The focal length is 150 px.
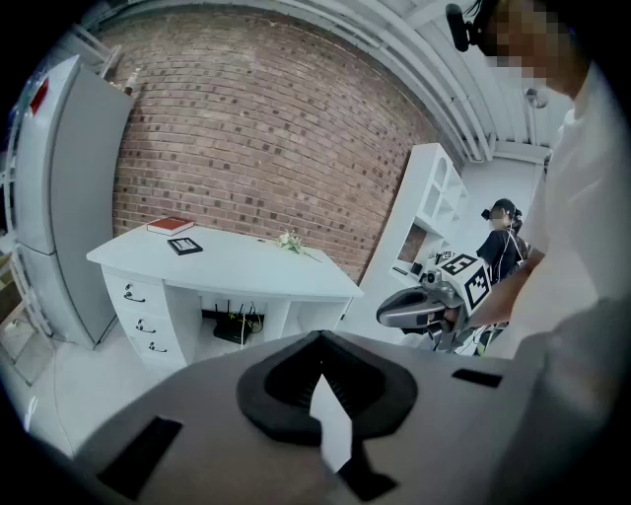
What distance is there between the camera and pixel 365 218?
4.037ft

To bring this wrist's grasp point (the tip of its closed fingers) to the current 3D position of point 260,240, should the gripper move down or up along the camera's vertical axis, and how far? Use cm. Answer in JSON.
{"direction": "up", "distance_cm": 14.9}

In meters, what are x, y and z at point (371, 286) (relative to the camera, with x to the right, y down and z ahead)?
(0.492, 0.296, 1.297)

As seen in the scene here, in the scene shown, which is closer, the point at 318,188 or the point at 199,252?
the point at 199,252

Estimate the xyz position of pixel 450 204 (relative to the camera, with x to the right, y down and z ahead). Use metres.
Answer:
(1.279, -0.478, 1.114)

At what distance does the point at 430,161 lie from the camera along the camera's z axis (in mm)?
890

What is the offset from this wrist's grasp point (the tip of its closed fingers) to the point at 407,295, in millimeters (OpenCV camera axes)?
(157, 22, 133)

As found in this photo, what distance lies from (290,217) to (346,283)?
594 mm

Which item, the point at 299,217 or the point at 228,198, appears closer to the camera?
the point at 228,198

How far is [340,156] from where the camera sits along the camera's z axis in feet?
3.140

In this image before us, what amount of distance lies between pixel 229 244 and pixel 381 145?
1338 millimetres

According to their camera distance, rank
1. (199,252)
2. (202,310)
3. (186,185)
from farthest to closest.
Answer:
(202,310)
(186,185)
(199,252)

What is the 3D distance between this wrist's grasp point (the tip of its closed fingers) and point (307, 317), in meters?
1.141

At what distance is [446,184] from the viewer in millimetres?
990

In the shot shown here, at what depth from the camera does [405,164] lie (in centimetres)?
115.1

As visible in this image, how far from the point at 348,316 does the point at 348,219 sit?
990mm

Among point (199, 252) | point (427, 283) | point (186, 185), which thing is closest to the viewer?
point (427, 283)

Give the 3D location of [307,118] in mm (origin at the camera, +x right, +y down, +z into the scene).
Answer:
(-67, -898, 784)

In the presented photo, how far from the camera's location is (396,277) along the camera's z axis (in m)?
1.088

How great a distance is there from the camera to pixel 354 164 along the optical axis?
101.2cm

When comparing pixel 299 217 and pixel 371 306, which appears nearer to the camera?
pixel 299 217

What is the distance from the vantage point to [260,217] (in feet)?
3.120

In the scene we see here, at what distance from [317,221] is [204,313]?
1.162 metres

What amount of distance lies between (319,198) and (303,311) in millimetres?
921

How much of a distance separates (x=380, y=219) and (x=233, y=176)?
3.988 ft

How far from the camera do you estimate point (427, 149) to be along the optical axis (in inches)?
35.74

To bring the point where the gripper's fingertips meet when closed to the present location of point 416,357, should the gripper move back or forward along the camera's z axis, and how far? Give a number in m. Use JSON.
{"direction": "back", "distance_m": 0.053}
